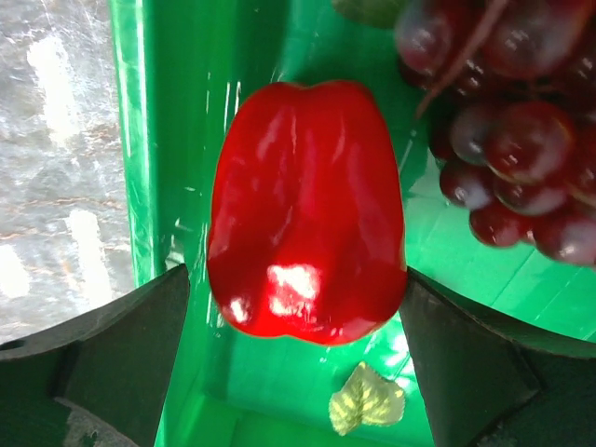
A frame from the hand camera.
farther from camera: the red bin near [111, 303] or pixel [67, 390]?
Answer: no red bin visible
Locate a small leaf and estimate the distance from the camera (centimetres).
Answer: [369, 401], 25.7 cm
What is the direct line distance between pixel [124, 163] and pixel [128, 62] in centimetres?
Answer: approximately 3.1 cm
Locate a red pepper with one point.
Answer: [303, 215]
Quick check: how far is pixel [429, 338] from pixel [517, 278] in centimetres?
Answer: approximately 10.8 cm
